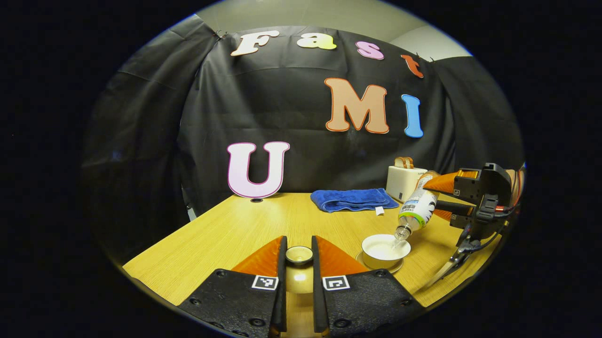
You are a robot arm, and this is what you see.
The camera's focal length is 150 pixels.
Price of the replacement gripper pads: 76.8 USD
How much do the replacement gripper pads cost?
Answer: The replacement gripper pads cost 76.8 USD.
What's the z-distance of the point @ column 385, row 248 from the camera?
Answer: 18.6 centimetres.
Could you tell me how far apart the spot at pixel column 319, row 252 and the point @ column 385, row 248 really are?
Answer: 15.0 centimetres.
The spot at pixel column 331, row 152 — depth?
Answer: 73.9 centimetres.
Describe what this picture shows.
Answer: A wooden table in front of a black curtain decorated with colourful letters, where one gripper tips a bottle over a small white bowl while another gripper in the foreground holds an object.
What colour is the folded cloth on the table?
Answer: The folded cloth is blue.
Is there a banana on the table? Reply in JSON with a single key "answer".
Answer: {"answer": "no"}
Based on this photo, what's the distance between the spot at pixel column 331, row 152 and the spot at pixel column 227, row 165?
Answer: 53.9 centimetres.
